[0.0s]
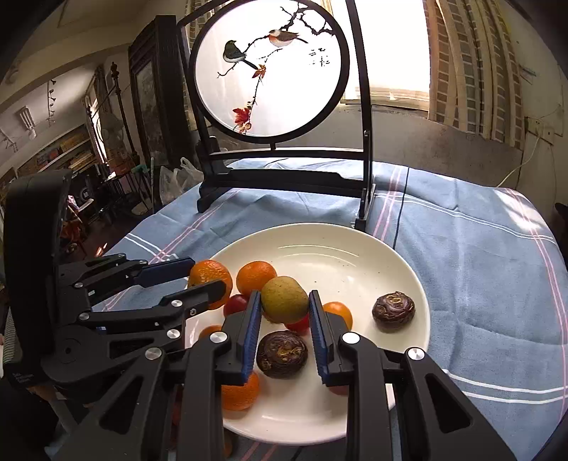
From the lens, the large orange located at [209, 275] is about 17.0 cm away.
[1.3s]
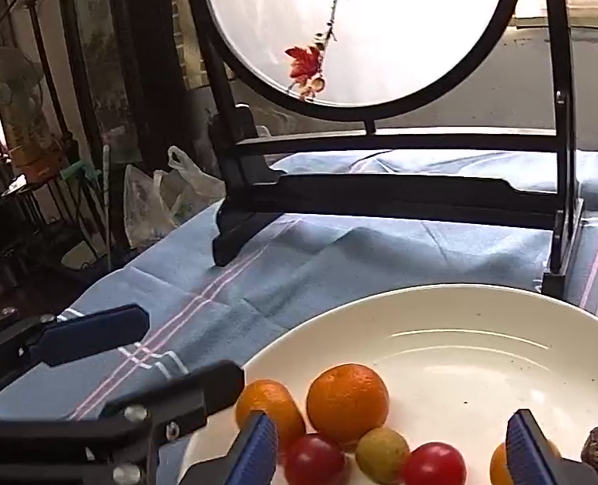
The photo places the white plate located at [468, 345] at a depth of 27.9 cm.
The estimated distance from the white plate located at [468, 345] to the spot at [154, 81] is 148.2 cm.
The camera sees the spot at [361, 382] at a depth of 23.5 cm.
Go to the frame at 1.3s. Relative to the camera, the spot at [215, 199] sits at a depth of 135.0 cm.
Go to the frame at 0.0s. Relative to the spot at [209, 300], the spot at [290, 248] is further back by 14.0 cm.
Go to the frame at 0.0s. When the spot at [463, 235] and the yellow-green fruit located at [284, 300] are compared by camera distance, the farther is the spot at [463, 235].
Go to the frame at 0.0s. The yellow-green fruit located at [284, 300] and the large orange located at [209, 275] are 8.4 cm apart.
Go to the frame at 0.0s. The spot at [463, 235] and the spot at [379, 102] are 78.4 cm apart.
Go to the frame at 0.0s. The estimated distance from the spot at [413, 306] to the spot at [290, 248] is 17.2 cm.
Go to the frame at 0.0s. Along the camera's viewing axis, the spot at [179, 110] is 119.0 cm out.
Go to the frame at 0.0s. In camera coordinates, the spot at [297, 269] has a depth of 27.0 cm.
